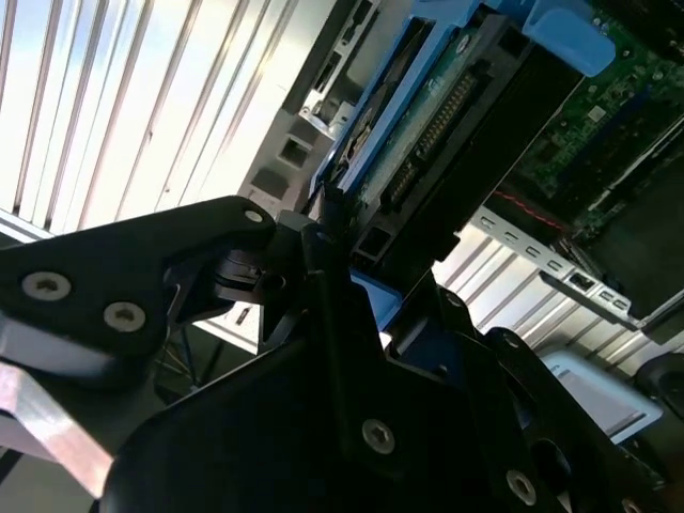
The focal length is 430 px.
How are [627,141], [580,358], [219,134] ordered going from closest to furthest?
[627,141]
[219,134]
[580,358]

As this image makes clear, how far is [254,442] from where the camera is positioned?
64 mm

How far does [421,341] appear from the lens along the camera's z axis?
0.121 meters

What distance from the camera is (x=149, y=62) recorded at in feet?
1.414

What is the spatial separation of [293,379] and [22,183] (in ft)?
1.955

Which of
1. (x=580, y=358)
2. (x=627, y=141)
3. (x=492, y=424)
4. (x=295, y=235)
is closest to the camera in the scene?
(x=492, y=424)

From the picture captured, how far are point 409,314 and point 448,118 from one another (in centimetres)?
6.0

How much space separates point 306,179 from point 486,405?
41.3 centimetres

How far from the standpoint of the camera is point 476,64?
108mm

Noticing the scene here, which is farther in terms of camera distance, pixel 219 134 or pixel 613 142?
pixel 219 134

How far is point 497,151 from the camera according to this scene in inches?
4.51

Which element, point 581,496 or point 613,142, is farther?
point 613,142

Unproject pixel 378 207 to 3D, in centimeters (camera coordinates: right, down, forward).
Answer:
(1.1, -1.4, 12.6)

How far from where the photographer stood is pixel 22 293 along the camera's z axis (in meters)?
0.065

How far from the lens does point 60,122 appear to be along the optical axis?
0.471m

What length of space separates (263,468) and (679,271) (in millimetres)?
409

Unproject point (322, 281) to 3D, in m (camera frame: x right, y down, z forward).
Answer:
(-0.004, 0.007, 0.099)

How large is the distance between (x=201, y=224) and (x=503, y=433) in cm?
7.9

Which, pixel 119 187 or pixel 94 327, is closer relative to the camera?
pixel 94 327

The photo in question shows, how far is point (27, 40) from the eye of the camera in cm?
42.8

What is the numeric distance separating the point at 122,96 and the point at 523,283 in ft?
1.698

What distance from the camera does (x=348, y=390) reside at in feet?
0.239

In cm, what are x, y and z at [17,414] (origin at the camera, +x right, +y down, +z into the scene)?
(-5.3, 2.7, 6.9)
